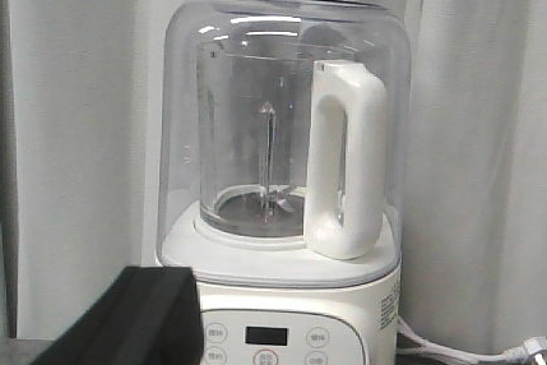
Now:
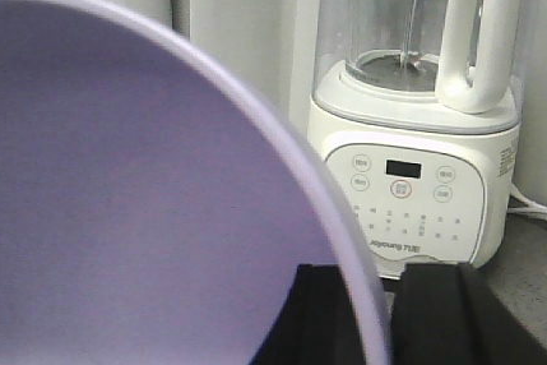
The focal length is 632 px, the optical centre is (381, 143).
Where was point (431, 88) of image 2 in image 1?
[299, 231]
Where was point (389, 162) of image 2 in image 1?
[249, 329]
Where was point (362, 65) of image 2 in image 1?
[219, 208]
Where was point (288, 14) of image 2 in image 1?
[137, 149]
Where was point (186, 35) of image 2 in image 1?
[13, 179]
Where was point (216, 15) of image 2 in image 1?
[47, 156]
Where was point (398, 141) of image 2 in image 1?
[259, 302]
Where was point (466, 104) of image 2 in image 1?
[337, 249]
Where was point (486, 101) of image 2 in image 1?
[359, 245]
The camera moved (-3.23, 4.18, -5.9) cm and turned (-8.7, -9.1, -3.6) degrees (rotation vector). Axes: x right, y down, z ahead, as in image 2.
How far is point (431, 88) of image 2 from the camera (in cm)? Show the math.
In image 1: (299, 231)
Lens distortion: small
With the camera's turn undone = (299, 231) rotated by (8.7, 9.1, 3.6) degrees = (398, 132)
Shift in y = 132 − 88 = 44 px
Pixels from centre = 132 − 143 = -11 px
Depth = (focal length × move down − pixels from centre × move ahead) / shift = (632 × 4.18 − (-11) × (-5.9)) / 44 = (2641.76 − 64.9) / 44 = 2576.86 / 44 = 58.6 cm
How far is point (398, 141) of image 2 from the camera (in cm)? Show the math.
In image 1: (259, 302)
Lens distortion: small
With the camera's turn undone = (259, 302) rotated by (8.7, 9.1, 3.6) degrees = (356, 196)
Shift in y = 196 − 141 = 55 px
Pixels from centre = 196 − 143 = 53 px
Depth = (focal length × move down − pixels from centre × move ahead) / shift = (632 × 4.18 − 53 × (-5.9)) / 55 = (2641.76 − (-312.7)) / 55 = 2954.46 / 55 = 53.7 cm
